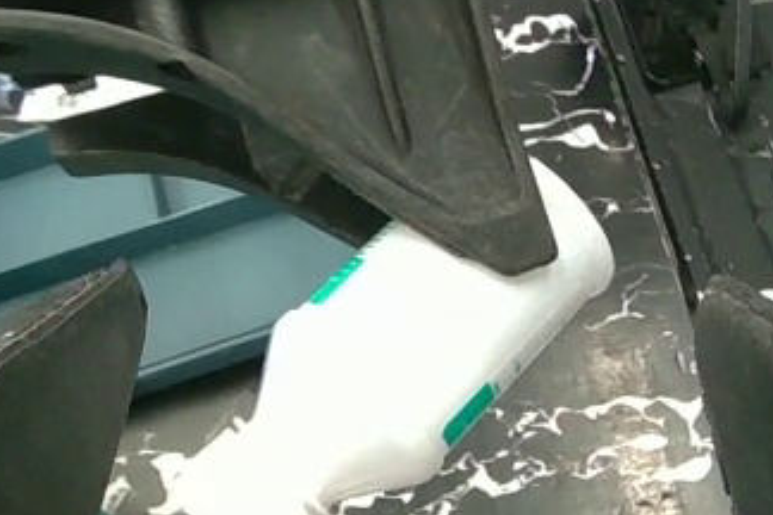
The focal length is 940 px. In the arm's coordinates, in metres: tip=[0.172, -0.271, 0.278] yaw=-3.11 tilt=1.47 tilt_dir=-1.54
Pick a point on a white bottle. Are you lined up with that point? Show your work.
White bottle: at (382, 368)
Going straight down, the gripper lands at: (427, 392)
Offset right in the picture ~ -0.009 m
Offset up in the picture ~ 0.003 m
Picture right, in the arm's axes = (cos(yaw), sin(yaw)) = (cos(-3.11), sin(-3.11)) = (-1.000, -0.032)
Picture up, in the arm's axes = (-sin(yaw), cos(yaw)) = (0.032, -1.000)
Move = offset right * picture right + offset up * picture up = -0.009 * (-1.000, -0.032) + 0.003 * (0.032, -1.000) = (0.009, -0.003) m
Target = tip + move = (0.172, -0.271) + (0.009, -0.003) = (0.181, -0.274) m
Length of the move = sqrt(0.009**2 + (-0.003)**2) = 0.009 m
Lined up (within 0.02 m)? 0.009 < 0.02, so yes
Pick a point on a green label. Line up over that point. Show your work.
Green label: at (468, 416)
Going straight down, the gripper lands at: (427, 392)
Offset right in the picture ~ 0.008 m
Offset up in the picture ~ -0.001 m
Picture right, in the arm's axes = (cos(yaw), sin(yaw)) = (cos(-3.11), sin(-3.11)) = (-1.000, -0.032)
Picture up, in the arm's axes = (-sin(yaw), cos(yaw)) = (0.032, -1.000)
Move = offset right * picture right + offset up * picture up = 0.008 * (-1.000, -0.032) + (-0.001) * (0.032, -1.000) = (-0.008, 0.001) m
Target = tip + move = (0.172, -0.271) + (-0.008, 0.001) = (0.164, -0.270) m
Length of the move = sqrt((-0.008)**2 + 0.001**2) = 0.008 m
Lined up to begin with (within 0.02 m)? 0.008 < 0.02, so yes
